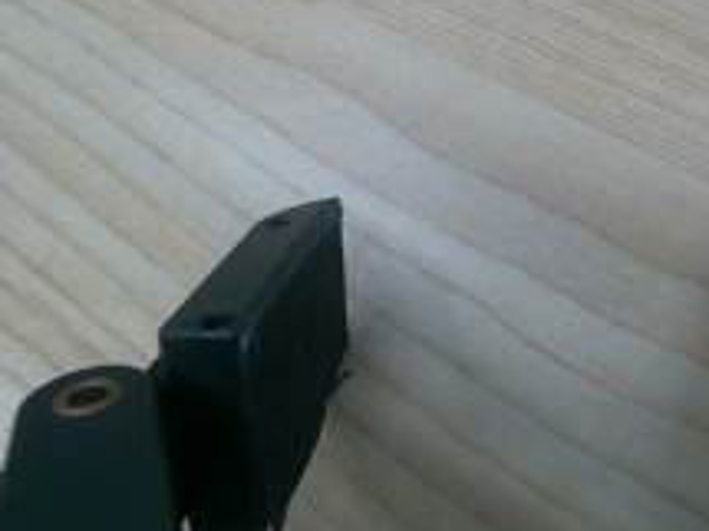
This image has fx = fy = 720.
The depth of point x=601, y=126 exceeds that of point x=189, y=446 by 4.7 centimetres.
The depth of point x=70, y=275 exceeds that of point x=519, y=394 by 2.2 centimetres.
Between point x=14, y=235 and point x=331, y=430, the one more in the foreground is point x=331, y=430.
